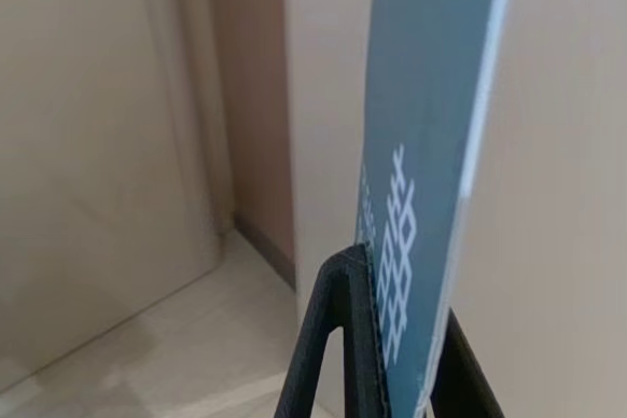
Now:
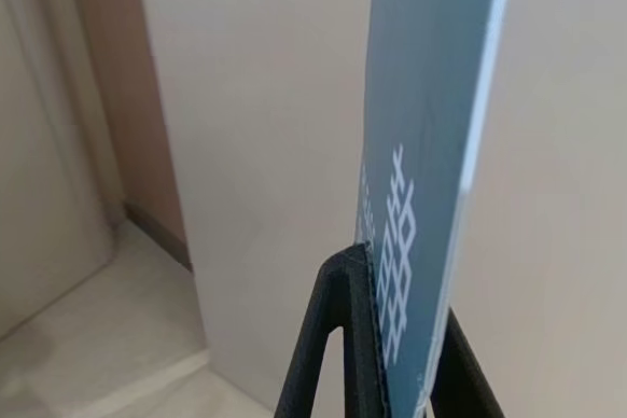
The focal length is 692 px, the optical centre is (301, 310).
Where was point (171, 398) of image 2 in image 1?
[260, 411]
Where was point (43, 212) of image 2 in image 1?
[158, 217]
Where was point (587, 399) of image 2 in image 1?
out of view
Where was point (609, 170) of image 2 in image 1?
out of view
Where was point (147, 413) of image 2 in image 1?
out of view
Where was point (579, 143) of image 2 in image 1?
out of view
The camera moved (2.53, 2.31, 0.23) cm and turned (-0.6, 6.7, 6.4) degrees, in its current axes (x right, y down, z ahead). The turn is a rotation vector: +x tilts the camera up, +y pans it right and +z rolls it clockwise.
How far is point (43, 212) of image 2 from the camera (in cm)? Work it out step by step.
Match in image 1: (158, 217)
Lens distortion: small
With the camera's turn undone = (158, 217) rotated by (0.6, -6.7, -6.4) degrees = (61, 228)
Parallax in x = 61 - 43 = 18 px
Pixels from centre = 61 - 301 = -240 px
Depth = (focal length * move right - pixels from centre * move ahead) / parallax = (692 * 2.53 - (-240) * 0.23) / 18 = (1750.76 - (-55.2)) / 18 = 1805.96 / 18 = 100.3 cm
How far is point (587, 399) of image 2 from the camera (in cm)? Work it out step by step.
Match in image 1: out of view, so can't triangulate
Estimated depth ~ 52.4 cm
